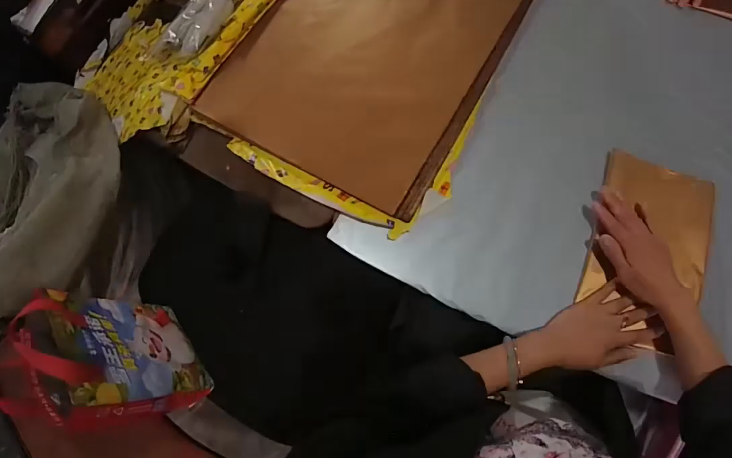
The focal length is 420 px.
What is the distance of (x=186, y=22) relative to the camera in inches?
30.74

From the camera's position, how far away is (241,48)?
0.77m

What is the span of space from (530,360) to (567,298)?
0.11m

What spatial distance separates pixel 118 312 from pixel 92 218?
231mm

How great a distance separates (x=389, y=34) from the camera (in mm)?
671

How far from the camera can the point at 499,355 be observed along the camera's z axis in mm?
425

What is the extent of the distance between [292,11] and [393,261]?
567 mm

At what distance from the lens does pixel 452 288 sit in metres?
0.53

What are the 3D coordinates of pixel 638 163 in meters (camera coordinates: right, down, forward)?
(0.386, -0.084, 0.493)

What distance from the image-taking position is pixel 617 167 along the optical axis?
494mm

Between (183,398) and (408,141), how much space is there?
2.052 ft

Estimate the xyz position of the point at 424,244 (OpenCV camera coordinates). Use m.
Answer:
(0.077, 0.021, 0.549)

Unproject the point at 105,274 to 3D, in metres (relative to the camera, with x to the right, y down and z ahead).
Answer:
(-0.533, 0.108, 0.727)

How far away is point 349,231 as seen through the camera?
1.917 feet

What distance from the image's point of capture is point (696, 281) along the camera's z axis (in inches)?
16.15

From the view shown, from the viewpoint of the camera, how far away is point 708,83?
1.637ft
